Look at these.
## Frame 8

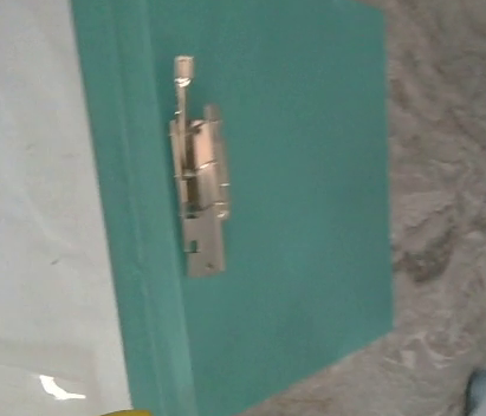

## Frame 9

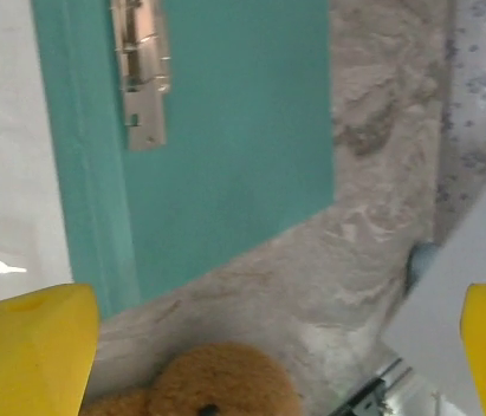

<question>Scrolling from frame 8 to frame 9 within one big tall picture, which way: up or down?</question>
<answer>down</answer>
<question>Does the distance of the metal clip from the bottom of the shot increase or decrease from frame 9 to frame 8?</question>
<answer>decrease</answer>
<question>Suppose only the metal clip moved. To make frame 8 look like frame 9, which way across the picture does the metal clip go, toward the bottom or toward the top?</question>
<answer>toward the top</answer>
